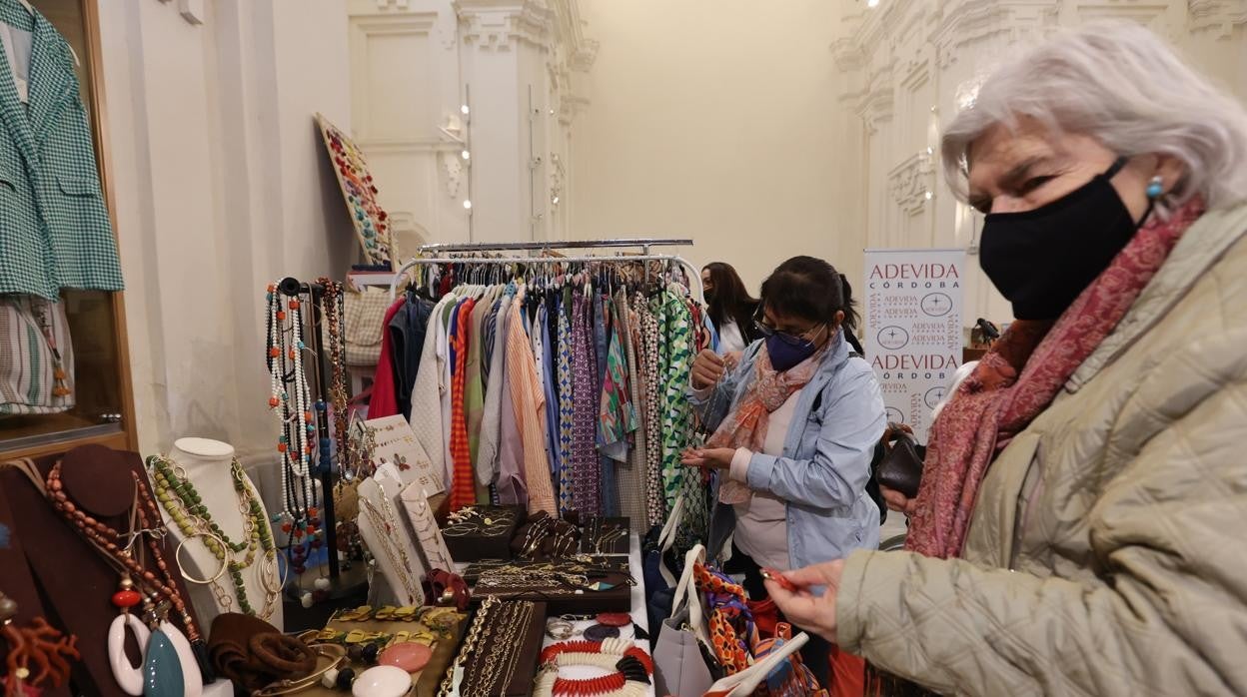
**Question:** How far does the camera sit from the white necklace bust stand @ x=231, y=522? Tell me briefly.
**Answer:** That's 952 mm.

**Question:** Can u tell how long the white necklace bust stand @ x=231, y=522 is
Tell me briefly.
**Answer:** It comes to about 292 mm.

